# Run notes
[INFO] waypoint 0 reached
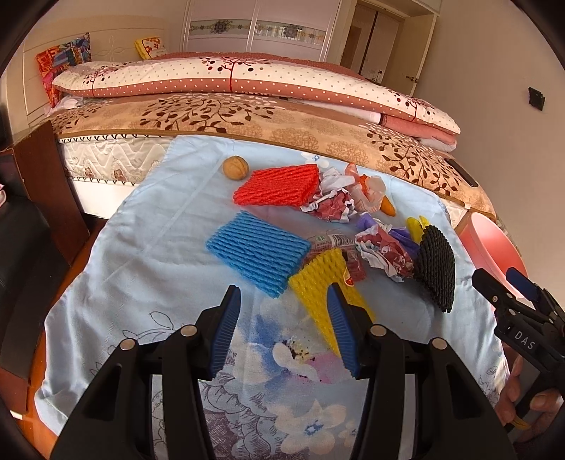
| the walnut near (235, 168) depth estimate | 10.8 inches |
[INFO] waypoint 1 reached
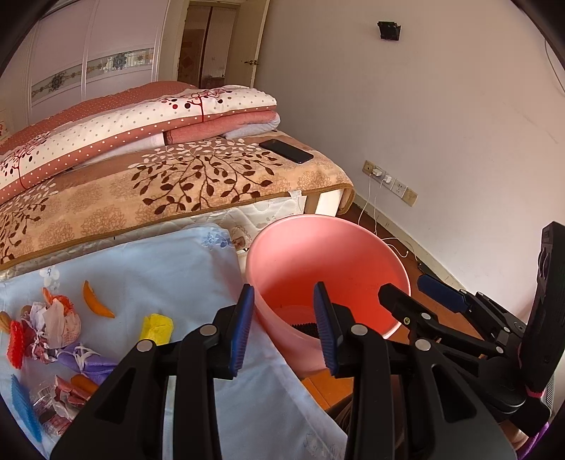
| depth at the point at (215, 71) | 102.5 inches |
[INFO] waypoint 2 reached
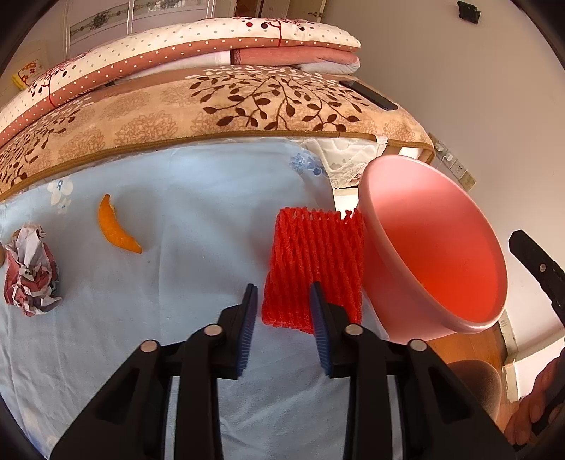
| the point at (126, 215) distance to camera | 6.1 inches |
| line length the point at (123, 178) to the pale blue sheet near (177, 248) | 4.1 inches |
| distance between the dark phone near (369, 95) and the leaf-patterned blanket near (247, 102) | 12.4 inches |
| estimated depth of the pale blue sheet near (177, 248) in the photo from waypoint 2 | 5.9 inches |
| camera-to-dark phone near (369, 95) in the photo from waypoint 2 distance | 16.5 inches |
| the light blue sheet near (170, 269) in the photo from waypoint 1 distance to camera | 10.1 inches |
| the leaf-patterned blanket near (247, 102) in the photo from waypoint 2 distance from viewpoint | 11.8 inches |
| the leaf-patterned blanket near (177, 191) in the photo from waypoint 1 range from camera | 15.3 inches |
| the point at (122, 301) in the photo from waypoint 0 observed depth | 5.4 inches |
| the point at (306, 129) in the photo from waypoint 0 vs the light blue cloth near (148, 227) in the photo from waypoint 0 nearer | the light blue cloth near (148, 227) in the photo from waypoint 0 |
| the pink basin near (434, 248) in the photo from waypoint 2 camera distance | 11.1 inches |
